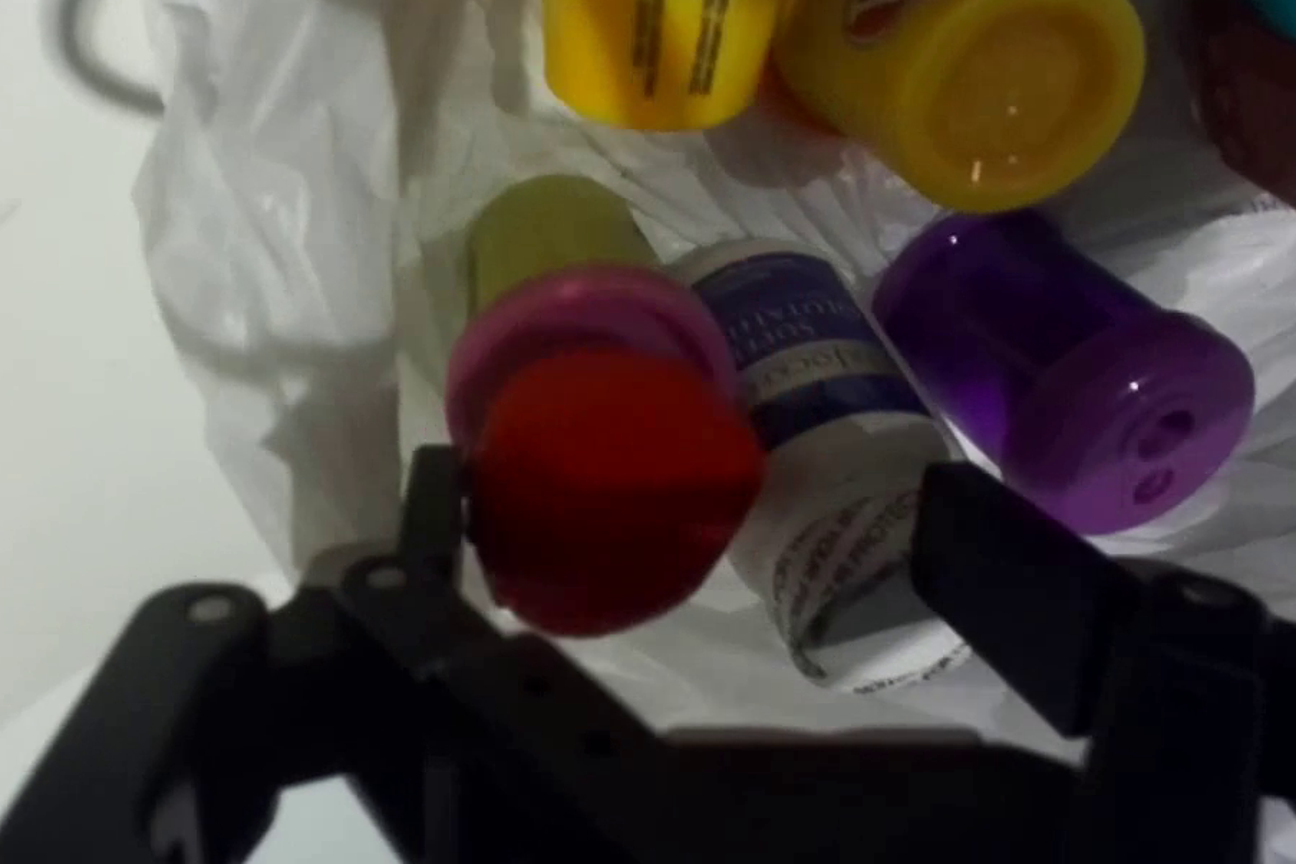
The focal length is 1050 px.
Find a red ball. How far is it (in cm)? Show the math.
Location: (612, 491)
Edges: (487, 420), (717, 561)
Apparent size = √((717 - 487)² + (561 - 420)²) = 270 px
Actual size ≈ 3.8 cm
Distance = focal length · actual size / apparent size = 1050 · 3.8 / 270 = 14.8 cm
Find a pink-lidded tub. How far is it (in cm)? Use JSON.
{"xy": [581, 306], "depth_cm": 16.4}
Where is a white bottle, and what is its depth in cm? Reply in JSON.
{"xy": [825, 432], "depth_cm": 16.8}
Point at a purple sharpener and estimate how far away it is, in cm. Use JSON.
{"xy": [1071, 376], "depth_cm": 18.9}
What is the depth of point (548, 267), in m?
0.184
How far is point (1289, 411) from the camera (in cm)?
25.7
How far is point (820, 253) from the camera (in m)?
0.223
